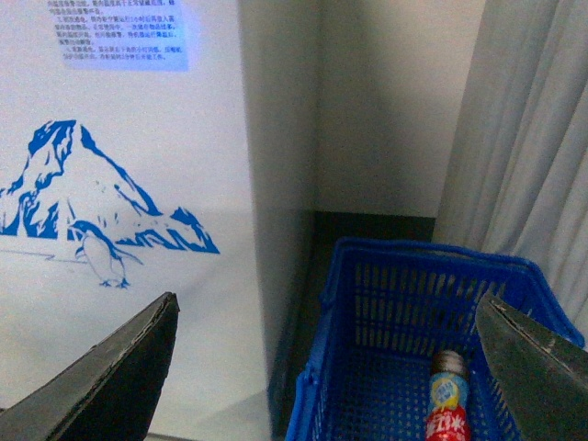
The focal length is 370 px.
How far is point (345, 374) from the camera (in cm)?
67.6
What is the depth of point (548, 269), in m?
0.513
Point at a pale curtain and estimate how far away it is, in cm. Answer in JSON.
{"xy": [533, 139], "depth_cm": 48.0}
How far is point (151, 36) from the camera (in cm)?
24.1
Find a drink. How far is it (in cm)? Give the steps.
Pixel: (446, 395)
Edges: (430, 395), (468, 395)
Size in pixels = 468 - 430 = 38 px
Actual size ≈ 5.8 cm
Depth = focal length × actual size / size in pixels = 370 × 5.8 / 38 = 56.5 cm
